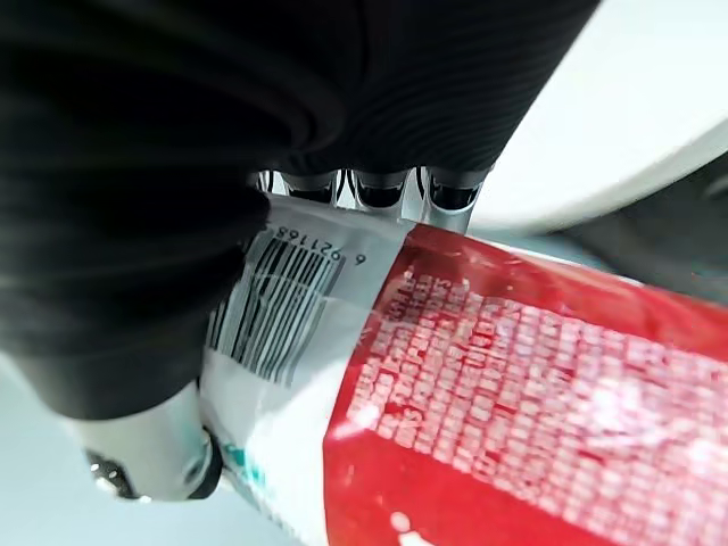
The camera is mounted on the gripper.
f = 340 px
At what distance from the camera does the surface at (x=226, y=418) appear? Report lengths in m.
I'd estimate 0.077 metres.
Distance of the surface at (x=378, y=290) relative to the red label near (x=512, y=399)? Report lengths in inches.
Looks like 1.3 inches.
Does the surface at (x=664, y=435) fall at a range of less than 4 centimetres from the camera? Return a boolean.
False
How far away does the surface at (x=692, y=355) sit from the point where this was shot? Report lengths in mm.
About 62 millimetres.
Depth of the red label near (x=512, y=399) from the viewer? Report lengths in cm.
Its depth is about 6.4 centimetres.
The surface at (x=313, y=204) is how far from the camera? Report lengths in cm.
The depth is 8.8 centimetres.
